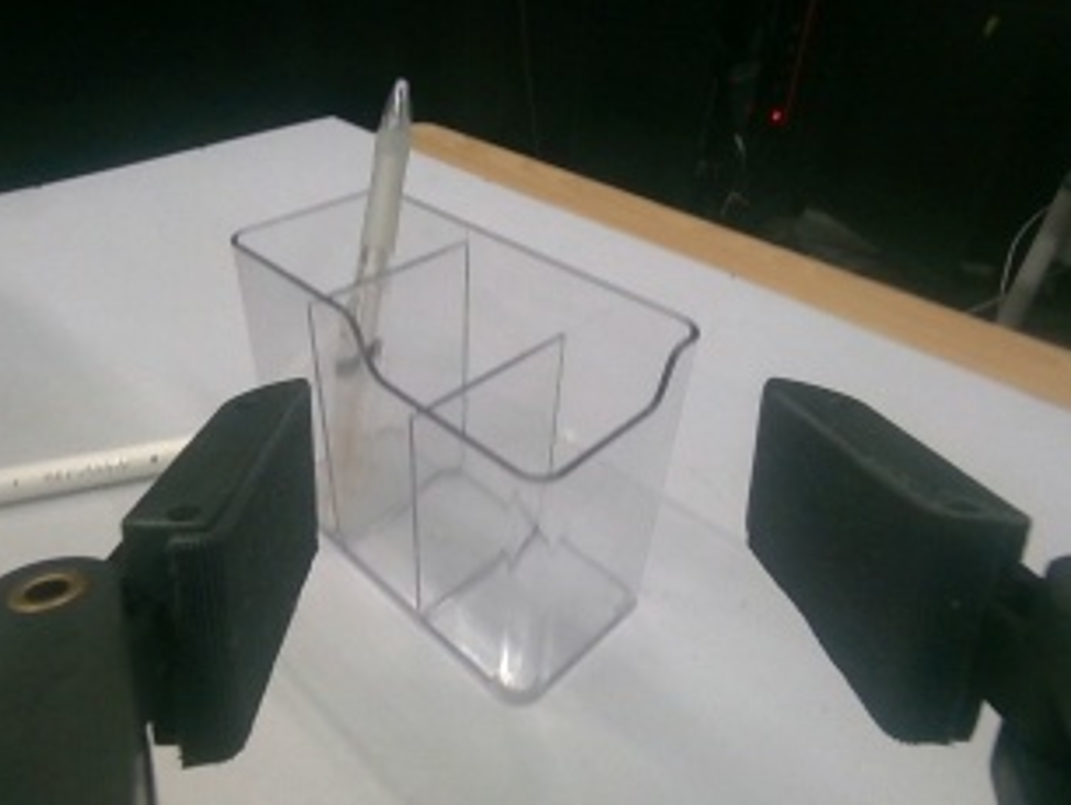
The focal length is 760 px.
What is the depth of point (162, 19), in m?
0.81
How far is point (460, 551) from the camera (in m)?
0.20
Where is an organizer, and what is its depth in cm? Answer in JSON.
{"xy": [502, 474], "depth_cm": 17.0}
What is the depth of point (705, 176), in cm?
173.0
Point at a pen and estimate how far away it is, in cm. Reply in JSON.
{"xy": [379, 190], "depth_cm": 24.8}
